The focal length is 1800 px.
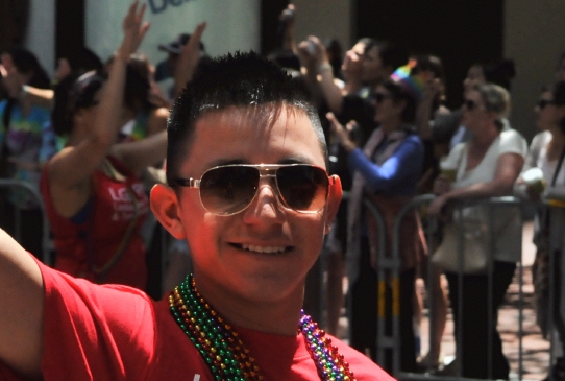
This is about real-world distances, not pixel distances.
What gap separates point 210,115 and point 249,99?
6 cm

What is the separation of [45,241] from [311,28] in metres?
11.9

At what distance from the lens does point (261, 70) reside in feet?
8.14

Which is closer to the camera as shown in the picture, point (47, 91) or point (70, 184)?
point (70, 184)

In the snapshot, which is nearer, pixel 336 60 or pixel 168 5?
pixel 168 5

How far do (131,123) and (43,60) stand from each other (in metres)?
2.54

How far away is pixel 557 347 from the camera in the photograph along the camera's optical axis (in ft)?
31.4

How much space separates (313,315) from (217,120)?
770 centimetres

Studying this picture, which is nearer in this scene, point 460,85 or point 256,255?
point 256,255

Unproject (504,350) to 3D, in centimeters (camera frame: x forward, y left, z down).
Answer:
(1000, -124, 89)

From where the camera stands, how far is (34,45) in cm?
1248

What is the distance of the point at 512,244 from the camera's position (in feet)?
31.9

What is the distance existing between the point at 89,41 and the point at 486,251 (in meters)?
3.74

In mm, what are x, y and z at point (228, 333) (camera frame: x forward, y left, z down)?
(2436, 73, 193)

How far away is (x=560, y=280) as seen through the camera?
9.51 meters

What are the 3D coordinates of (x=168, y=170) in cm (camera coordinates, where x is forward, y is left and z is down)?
(254, 16, -3)

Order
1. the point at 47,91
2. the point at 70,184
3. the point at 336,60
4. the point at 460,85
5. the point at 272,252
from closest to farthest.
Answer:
the point at 272,252
the point at 70,184
the point at 47,91
the point at 336,60
the point at 460,85

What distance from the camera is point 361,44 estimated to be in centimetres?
1268

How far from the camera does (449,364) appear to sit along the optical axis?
9.99m

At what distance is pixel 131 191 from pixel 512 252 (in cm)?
328

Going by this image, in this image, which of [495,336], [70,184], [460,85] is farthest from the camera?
[460,85]

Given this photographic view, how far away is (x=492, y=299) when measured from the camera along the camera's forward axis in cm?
980

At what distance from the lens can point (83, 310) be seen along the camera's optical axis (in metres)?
2.31
